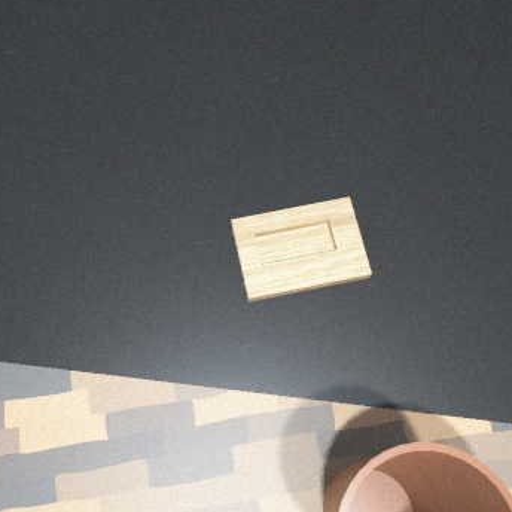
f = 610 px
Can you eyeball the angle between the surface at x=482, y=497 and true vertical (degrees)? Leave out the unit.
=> 6
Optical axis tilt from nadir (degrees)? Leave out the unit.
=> 17
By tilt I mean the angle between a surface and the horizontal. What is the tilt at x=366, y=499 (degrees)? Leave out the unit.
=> 0
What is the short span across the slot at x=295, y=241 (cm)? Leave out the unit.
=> 2
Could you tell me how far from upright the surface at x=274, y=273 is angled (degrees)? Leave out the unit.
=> 90
